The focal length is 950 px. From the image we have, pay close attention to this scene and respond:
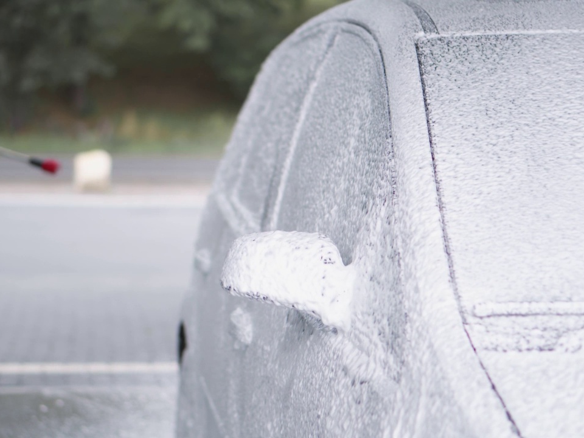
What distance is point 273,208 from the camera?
2365 mm

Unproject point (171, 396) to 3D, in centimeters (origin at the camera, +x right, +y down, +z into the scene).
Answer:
(-62, 91, 489)

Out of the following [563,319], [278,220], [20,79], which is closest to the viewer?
[563,319]

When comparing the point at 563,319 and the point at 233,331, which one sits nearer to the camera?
the point at 563,319

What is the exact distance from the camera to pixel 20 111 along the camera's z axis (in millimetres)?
29842

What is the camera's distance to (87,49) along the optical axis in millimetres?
30196

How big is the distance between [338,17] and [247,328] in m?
0.89

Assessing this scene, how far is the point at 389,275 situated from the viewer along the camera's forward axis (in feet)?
5.19

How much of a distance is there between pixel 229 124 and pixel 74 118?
604 centimetres

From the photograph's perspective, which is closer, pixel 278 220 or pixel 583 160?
pixel 583 160

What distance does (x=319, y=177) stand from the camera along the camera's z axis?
2.10 meters

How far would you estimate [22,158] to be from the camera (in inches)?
192

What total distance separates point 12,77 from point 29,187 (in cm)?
1546

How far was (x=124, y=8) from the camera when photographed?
29.1 meters

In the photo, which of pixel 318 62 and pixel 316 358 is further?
pixel 318 62

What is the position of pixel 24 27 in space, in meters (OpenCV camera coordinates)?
(-8.12, -5.82, 28.61)

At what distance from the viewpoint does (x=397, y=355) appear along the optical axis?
1467 millimetres

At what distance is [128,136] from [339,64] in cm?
2520

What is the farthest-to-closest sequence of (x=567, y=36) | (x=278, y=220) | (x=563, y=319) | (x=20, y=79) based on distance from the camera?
1. (x=20, y=79)
2. (x=278, y=220)
3. (x=567, y=36)
4. (x=563, y=319)

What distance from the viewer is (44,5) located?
28.5m

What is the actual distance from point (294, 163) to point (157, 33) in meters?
34.0

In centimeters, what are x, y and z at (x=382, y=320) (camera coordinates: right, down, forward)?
(15, 17, 155)

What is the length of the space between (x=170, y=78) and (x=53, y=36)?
657 cm
